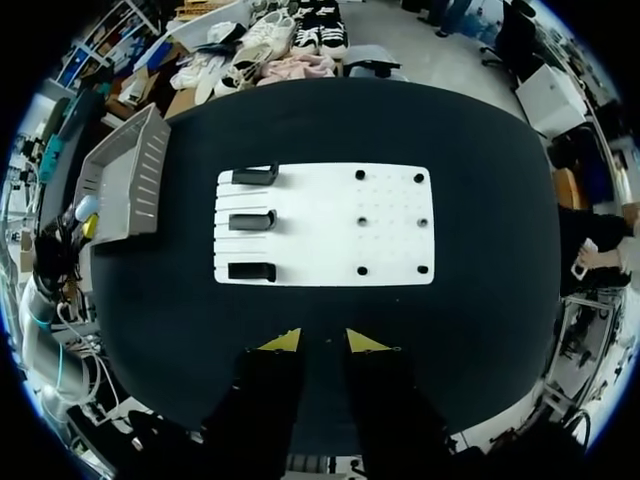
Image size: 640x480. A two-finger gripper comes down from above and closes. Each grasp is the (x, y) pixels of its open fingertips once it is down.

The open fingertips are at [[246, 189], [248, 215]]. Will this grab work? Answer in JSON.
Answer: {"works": false, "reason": "misses"}

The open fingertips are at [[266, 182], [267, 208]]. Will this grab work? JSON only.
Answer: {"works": false, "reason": "finger_hits_object"}

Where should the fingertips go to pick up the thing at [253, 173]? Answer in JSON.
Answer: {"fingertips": [[258, 193], [260, 164]]}

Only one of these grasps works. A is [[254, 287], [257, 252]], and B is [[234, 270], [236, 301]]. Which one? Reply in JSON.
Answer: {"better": "A", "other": "finger_hits_object"}

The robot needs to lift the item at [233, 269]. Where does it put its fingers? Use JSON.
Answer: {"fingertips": [[255, 254], [255, 286]]}

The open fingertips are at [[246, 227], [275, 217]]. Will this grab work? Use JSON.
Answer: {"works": false, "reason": "too_narrow"}

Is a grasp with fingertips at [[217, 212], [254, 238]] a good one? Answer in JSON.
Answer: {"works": false, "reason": "slips"}

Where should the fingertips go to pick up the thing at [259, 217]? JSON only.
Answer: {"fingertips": [[257, 207], [257, 239]]}

